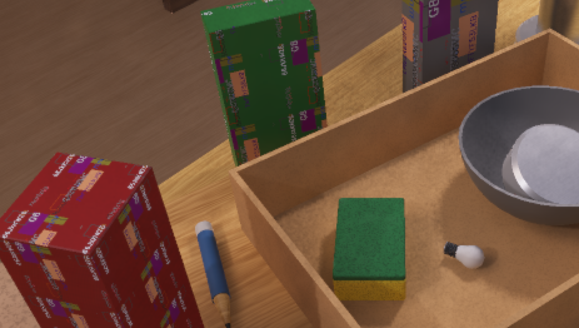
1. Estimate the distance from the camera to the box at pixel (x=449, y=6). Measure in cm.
The box at pixel (x=449, y=6) appears at a camera distance of 69 cm.
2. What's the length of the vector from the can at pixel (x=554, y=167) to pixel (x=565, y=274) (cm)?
distance from the can at pixel (x=554, y=167) to pixel (x=565, y=274) is roughly 9 cm
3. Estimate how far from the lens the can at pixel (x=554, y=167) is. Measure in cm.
Measured from the camera, the can at pixel (x=554, y=167) is 60 cm away.
